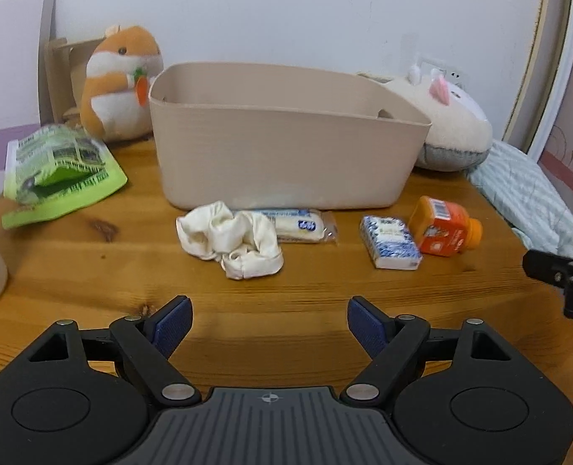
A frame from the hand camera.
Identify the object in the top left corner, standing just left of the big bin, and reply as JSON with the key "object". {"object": "orange and white plush toy"}
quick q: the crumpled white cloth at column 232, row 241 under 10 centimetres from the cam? No.
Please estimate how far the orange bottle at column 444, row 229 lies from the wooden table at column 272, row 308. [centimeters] ~18.5 centimetres.
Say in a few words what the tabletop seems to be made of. Wood or wood-look laminate
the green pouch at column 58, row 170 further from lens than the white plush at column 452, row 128 No.
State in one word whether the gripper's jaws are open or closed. Open
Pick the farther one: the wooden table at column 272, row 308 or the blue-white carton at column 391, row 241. The blue-white carton.
